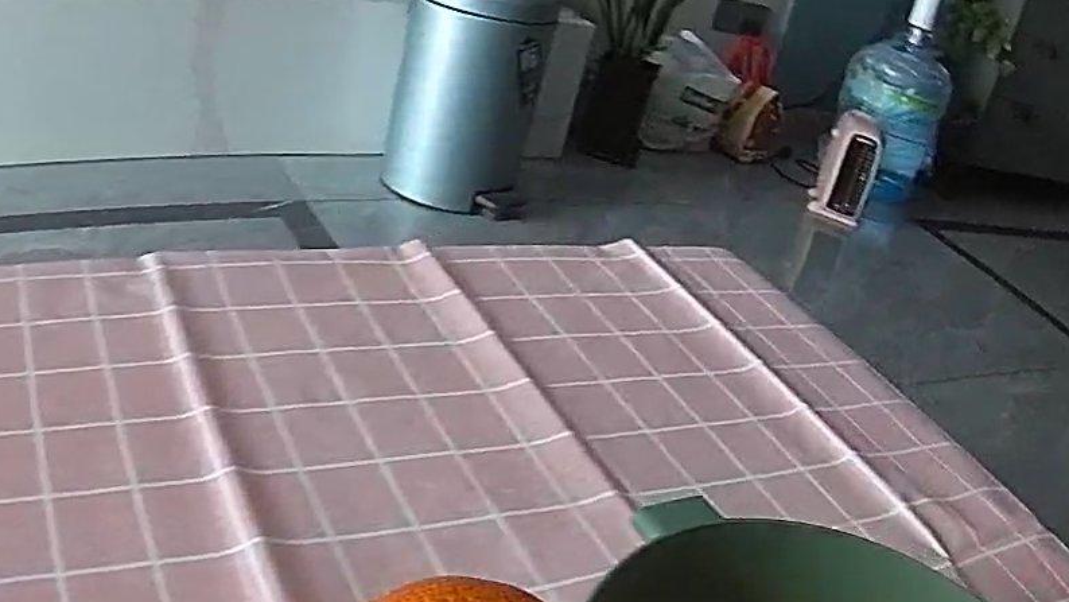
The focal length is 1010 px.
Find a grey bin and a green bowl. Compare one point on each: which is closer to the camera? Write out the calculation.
Grey bin: at (477, 28), depth ≈ 152.8 cm
Green bowl: at (723, 601), depth ≈ 35.5 cm
Compare the depths: 35.5 < 152.8
Answer: green bowl
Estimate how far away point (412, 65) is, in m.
1.620
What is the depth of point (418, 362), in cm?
53.8
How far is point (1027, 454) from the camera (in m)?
1.484
